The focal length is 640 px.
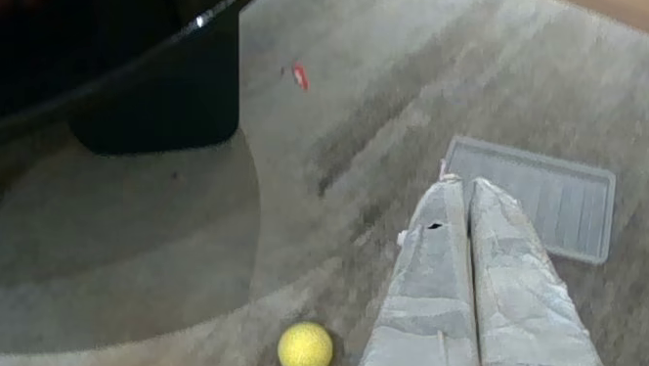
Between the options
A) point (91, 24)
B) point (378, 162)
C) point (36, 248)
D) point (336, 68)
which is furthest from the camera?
point (336, 68)

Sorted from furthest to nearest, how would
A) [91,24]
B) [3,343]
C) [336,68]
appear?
[336,68] → [3,343] → [91,24]

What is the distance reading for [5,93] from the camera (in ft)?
1.606

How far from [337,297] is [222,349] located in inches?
6.49

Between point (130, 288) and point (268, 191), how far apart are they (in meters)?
0.244

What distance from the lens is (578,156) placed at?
1025 millimetres

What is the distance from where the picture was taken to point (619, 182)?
3.216 feet

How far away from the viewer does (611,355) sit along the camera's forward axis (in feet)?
2.564

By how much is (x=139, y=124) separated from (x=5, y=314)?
12.70 inches

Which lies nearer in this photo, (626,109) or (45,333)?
(45,333)

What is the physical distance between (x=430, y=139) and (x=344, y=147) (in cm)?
14.5

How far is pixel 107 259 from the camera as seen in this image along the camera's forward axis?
0.930 meters

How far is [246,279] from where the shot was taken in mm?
894

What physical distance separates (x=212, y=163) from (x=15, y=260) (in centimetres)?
30.7

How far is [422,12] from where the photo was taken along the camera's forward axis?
1.310m

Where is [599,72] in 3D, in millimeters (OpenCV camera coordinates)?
(523, -209, 1167)

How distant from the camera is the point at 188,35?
53.2cm

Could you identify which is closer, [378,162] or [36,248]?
[36,248]

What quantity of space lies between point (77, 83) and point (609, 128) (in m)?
0.885

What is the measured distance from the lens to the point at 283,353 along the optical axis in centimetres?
76.5

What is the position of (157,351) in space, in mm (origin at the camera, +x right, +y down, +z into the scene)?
(-210, 218, 827)

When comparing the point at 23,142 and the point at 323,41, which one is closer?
the point at 23,142

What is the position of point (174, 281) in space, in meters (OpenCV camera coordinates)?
(-0.204, 0.138, 0.899)
